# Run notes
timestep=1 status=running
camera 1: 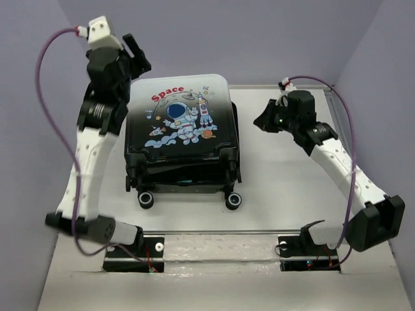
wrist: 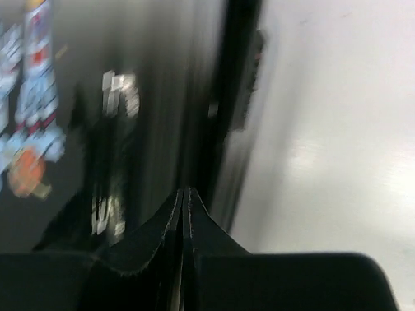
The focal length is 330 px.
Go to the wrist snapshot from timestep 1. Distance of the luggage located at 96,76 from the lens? 21.4 centimetres
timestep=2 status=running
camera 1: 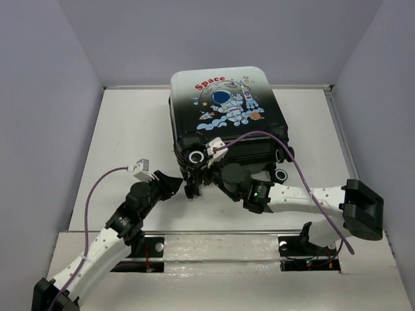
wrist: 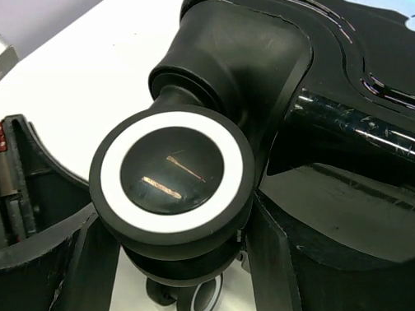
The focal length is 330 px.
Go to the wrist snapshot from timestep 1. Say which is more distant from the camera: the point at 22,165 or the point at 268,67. The point at 268,67
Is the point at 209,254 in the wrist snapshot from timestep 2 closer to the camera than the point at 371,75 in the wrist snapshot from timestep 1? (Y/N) Y
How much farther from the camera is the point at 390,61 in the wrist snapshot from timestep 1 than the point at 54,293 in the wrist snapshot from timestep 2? 26.4 centimetres
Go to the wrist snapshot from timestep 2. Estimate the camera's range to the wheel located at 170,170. 10.5 centimetres
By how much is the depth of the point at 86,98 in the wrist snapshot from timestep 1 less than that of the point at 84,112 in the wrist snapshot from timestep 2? 23.4 centimetres
